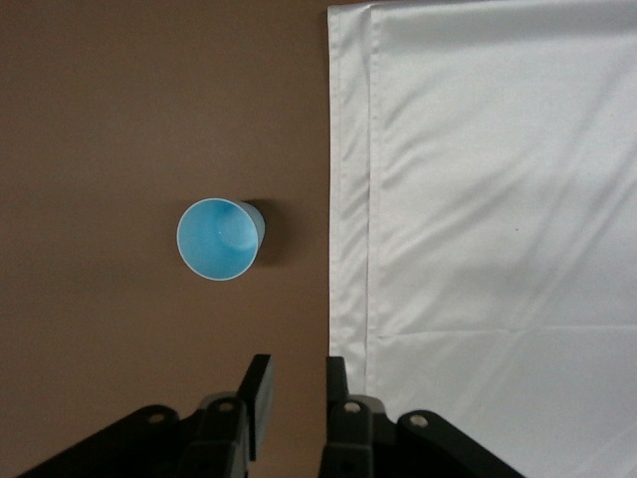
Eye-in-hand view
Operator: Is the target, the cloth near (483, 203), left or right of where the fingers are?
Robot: For the cloth near (483, 203), it's right.
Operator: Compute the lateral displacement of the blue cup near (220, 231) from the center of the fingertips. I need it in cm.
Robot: It comes to 10.4 centimeters left.
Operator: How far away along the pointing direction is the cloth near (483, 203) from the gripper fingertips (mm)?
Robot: Roughly 256 millimeters.
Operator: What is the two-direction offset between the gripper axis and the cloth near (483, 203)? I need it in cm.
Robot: It's 18.3 centimeters right and 8.3 centimeters up in the gripper's frame.
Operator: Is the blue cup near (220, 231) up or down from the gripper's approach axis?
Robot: It's up in the gripper's frame.
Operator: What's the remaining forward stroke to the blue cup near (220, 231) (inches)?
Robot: 10.8 inches.
